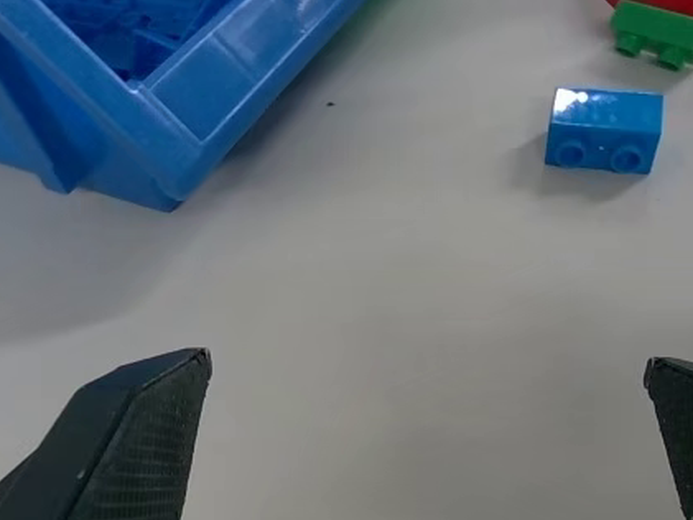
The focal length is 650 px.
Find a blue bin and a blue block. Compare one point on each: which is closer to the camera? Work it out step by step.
Blue bin: at (63, 53), depth ≈ 16.5 cm
Blue block: at (604, 130), depth ≈ 18.8 cm
Comparison: 16.5 < 18.8
Closer: blue bin
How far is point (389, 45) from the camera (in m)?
0.256
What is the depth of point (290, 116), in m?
0.236
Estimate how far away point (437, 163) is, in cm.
21.0
